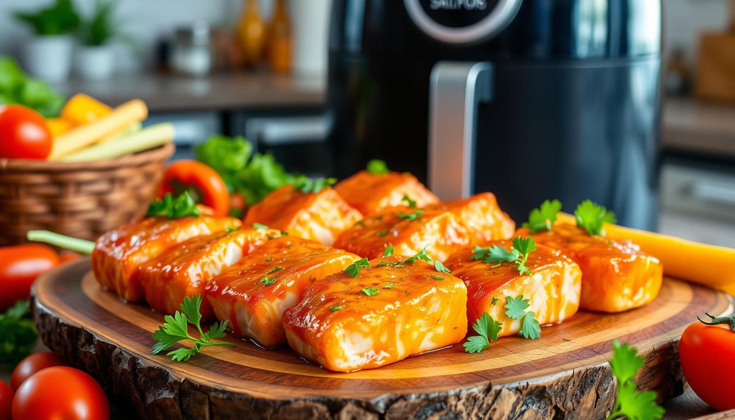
[request] is the parsley sprig located at (181, 332) thinner than 45 millimetres across
Return a boolean.
[reply] True
[request] Depth check: which is nearer the camera, the ripe tomato located at (196, 185) or the red cherry tomato located at (34, 366)?
[reply] The red cherry tomato
[request] Do you know how wide the salmon fillet piece located at (378, 315) is? No need to be exact. Write numbers in words.
[reply] Forty-one millimetres
[request] Which is closer: the salmon fillet piece located at (378, 315), the yellow vegetable stick located at (125, 145)?
[reply] The salmon fillet piece
